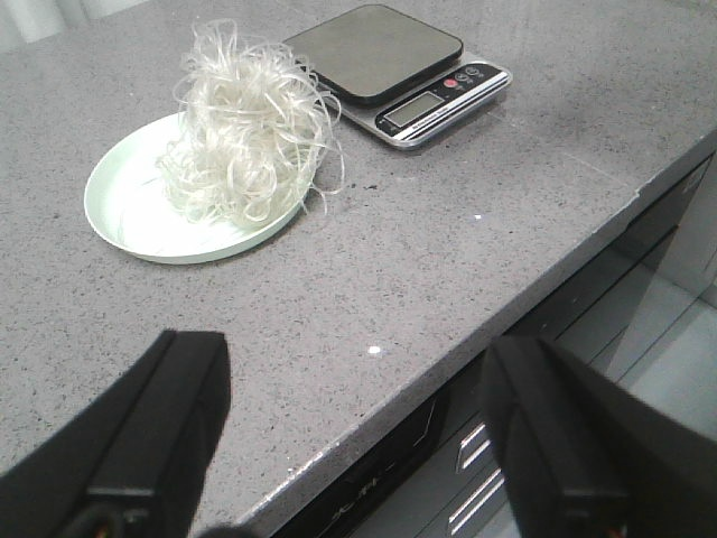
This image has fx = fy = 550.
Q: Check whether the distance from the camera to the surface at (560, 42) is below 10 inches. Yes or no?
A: No.
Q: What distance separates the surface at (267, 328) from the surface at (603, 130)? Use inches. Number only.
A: 13.0
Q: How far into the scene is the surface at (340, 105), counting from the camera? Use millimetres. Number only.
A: 488
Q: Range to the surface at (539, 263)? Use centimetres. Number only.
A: 37.9
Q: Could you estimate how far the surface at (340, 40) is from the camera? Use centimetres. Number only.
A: 54.0
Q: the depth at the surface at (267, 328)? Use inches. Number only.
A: 14.1
